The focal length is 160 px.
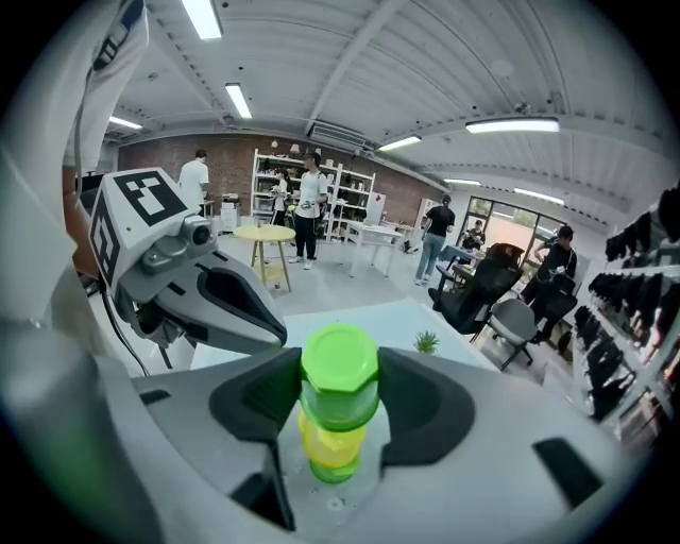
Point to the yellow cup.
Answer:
[328, 444]

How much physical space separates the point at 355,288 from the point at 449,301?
125.4 cm

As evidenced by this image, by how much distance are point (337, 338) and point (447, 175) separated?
6150mm

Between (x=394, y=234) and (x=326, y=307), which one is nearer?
(x=326, y=307)

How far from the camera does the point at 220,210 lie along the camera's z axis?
351.8 centimetres

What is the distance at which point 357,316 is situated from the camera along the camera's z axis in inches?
20.52

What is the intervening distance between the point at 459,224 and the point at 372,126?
4.48 meters

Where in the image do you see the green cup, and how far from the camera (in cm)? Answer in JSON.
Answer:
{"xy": [340, 374], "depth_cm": 7.9}

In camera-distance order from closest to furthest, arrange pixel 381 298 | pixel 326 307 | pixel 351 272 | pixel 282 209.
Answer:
pixel 326 307 < pixel 381 298 < pixel 351 272 < pixel 282 209

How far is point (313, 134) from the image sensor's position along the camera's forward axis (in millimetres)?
3043

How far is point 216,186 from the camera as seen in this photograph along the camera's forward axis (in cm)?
325.1

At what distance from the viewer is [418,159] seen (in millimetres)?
3929

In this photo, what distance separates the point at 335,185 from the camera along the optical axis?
12.146 ft

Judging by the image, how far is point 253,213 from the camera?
3.51m

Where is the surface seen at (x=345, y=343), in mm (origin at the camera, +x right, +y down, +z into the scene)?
(4, 46, 94)

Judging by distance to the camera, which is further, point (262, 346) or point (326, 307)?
point (326, 307)

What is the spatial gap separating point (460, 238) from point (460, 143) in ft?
11.84

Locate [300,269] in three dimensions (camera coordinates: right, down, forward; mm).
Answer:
(-627, -2, 2537)

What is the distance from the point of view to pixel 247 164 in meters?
3.31
